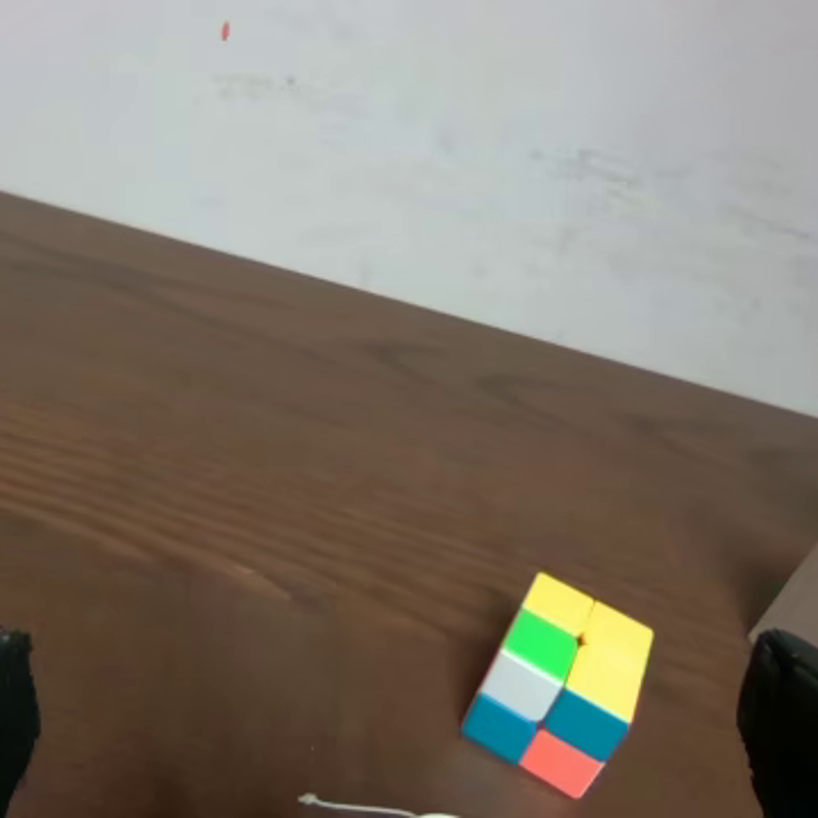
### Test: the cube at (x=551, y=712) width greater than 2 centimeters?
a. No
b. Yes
b

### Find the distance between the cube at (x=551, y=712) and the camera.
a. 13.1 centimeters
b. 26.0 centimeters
b

